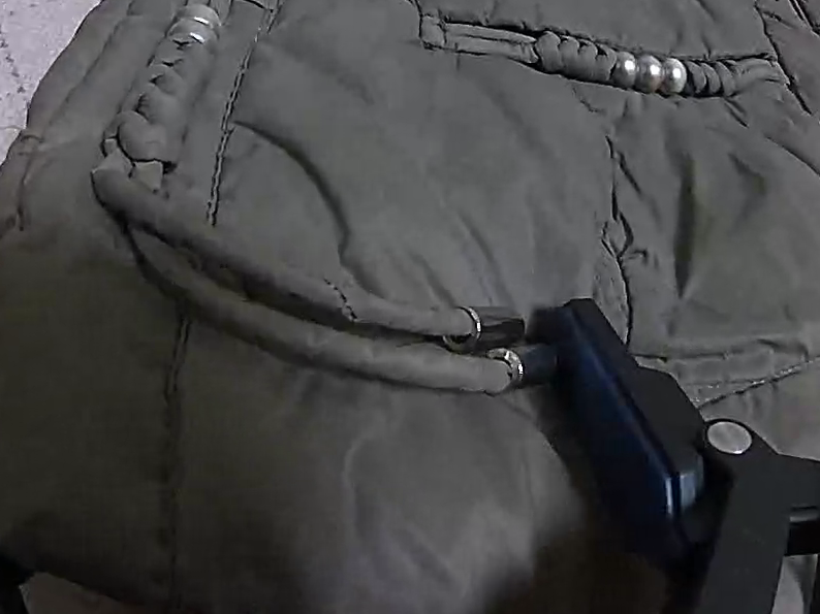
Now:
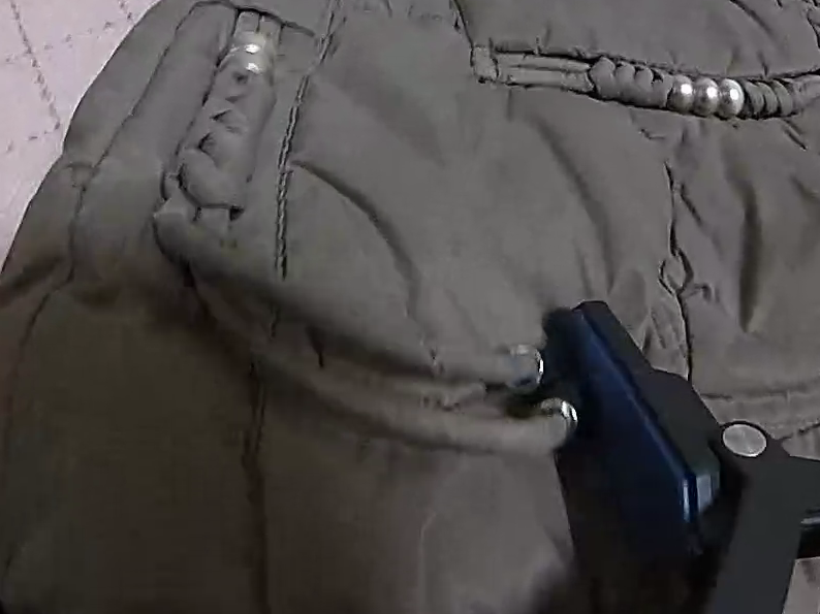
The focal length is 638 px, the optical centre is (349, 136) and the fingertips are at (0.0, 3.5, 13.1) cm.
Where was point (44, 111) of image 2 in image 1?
[8, 75]
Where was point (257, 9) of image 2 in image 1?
out of view
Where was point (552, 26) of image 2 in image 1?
[499, 0]
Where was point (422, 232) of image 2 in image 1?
[359, 186]
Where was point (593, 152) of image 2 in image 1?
[536, 119]
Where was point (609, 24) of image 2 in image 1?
[556, 1]
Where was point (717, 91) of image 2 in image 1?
[660, 69]
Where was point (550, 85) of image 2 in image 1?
[497, 54]
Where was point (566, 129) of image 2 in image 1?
[510, 96]
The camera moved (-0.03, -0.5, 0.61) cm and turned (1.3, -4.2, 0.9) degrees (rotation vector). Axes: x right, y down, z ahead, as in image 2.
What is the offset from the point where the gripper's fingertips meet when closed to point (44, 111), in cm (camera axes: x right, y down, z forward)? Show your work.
Match in image 1: (8, 75)
Lens distortion: too large to triangulate
Estimated depth ≈ 15.8 cm
Right of the camera ≈ -8.2 cm
Down from the camera ≈ -0.7 cm
Offset = (right, down, depth) − fingertips = (-8.2, -0.7, 15.8) − (0.0, 3.5, 13.1) = (-8.2, -4.2, 2.7) cm
Between the fingers? no
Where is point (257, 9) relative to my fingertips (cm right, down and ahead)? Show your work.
Match in image 1: out of view, so can't triangulate
Estimated depth ≈ 15.5 cm
Right of the camera = (x − centre x) × depth ÷ focal length = (257 − 349) × 15.5 ÷ 638 = -2.2 cm
Down from the camera = (y − centre y) × depth ÷ focal length = (9 − 136) × 15.5 ÷ 638 = -3.1 cm
Offset = (right, down, depth) − fingertips = (-2.2, -3.1, 15.5) − (0.0, 3.5, 13.1) = (-2.2, -6.6, 2.4) cm
Between the fingers? no
